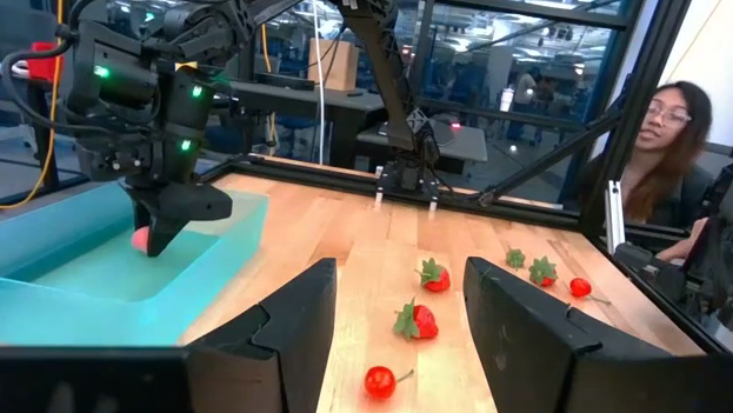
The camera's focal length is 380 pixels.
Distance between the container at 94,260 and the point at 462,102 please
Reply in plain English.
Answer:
As the crow flies, the container at 94,260 to the point at 462,102 is 342.8 centimeters.
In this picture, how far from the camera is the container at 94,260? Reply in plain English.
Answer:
The depth of the container at 94,260 is 42.2 centimeters.
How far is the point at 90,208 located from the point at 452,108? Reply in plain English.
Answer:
The distance from the point at 90,208 to the point at 452,108 is 339.3 centimeters.
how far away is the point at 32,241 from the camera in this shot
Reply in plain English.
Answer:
The camera's distance to the point at 32,241 comes out to 37.1 centimeters.
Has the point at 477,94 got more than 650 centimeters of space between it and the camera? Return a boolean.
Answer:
false
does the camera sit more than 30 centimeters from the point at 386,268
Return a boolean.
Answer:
true
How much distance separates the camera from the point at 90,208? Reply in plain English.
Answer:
The camera is separated from the point at 90,208 by 43.7 centimeters.
